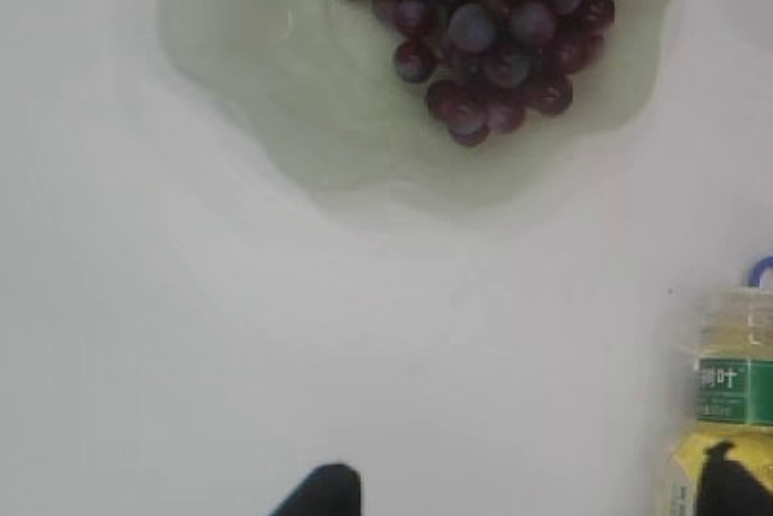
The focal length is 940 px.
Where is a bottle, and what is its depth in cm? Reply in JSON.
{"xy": [747, 362], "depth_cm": 39.5}
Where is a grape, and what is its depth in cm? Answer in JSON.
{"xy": [470, 31], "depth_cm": 37.3}
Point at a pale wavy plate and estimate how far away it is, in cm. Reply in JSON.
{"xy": [254, 25], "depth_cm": 41.3}
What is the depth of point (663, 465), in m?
0.436
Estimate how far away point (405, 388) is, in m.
0.429
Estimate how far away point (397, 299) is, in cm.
43.3
